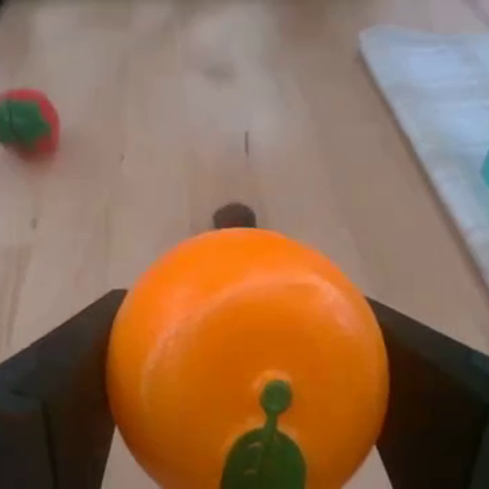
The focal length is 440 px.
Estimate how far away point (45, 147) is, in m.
0.302
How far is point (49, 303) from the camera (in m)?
0.232
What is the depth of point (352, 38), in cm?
39.4
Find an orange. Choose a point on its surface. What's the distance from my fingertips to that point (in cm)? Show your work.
Where the fingertips would meet: pixel (241, 314), depth ≈ 10.9 cm
Orange: pixel (246, 321), depth ≈ 6.6 cm
Forward = object depth - fingertip depth = 6.6 - 10.9 = -4.3 cm
Right of the fingertips ≈ -0.3 cm
Down from the fingertips ≈ -0.6 cm
Straight-line distance = √(forward² + right² + down²) = √((-4.3)² + (-0.3)² + (-0.6)²) = 4.4 cm
